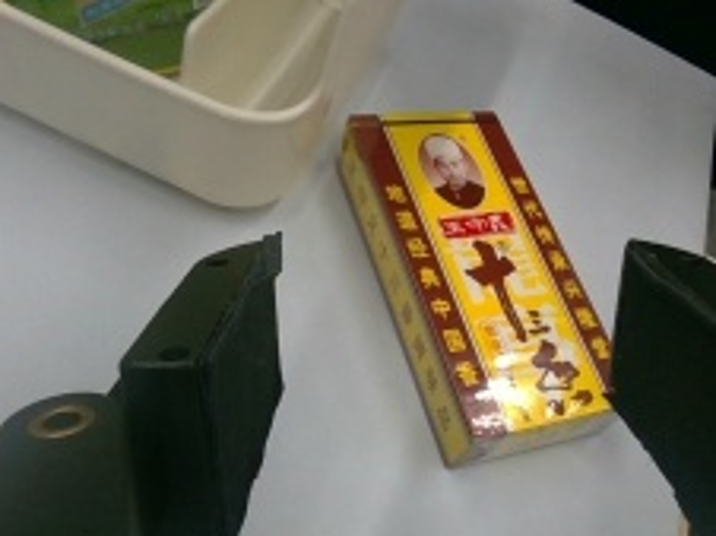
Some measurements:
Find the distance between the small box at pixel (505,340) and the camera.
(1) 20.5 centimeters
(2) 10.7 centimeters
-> 1
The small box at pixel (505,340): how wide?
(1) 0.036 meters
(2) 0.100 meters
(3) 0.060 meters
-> 3
